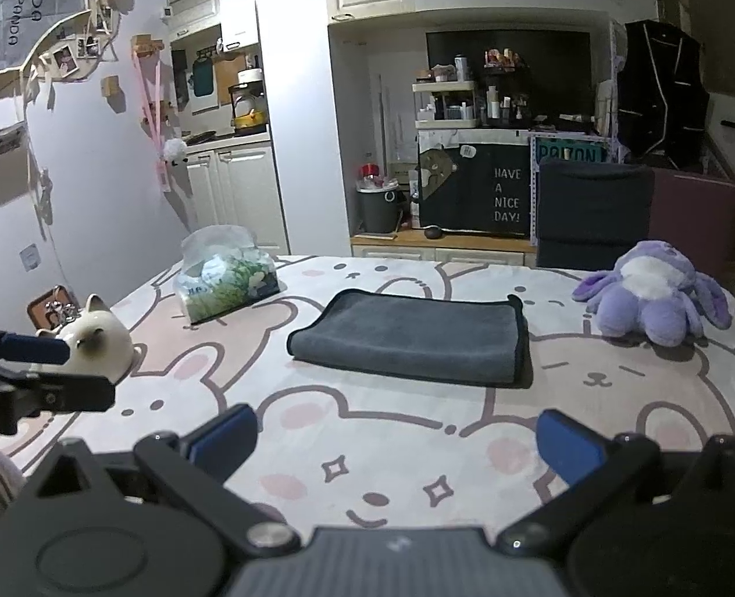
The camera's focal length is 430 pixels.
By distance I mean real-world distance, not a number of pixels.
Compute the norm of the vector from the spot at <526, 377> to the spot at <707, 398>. Around 23.6 centimetres.
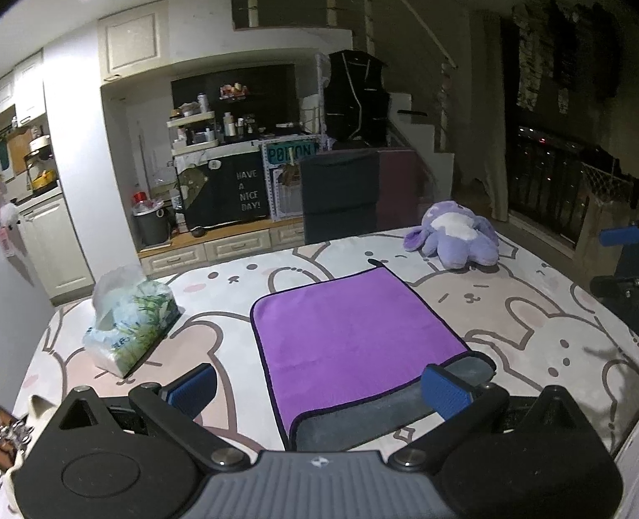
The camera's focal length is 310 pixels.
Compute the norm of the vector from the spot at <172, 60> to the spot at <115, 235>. Around 124.5 centimetres.
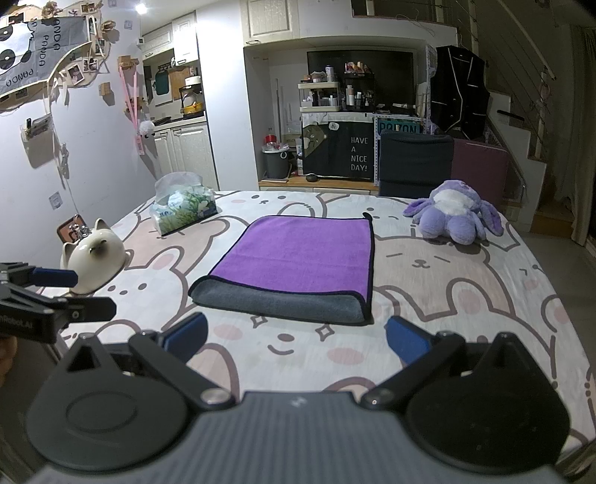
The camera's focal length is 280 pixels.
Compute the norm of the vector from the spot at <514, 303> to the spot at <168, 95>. Around 351.4 centimetres.
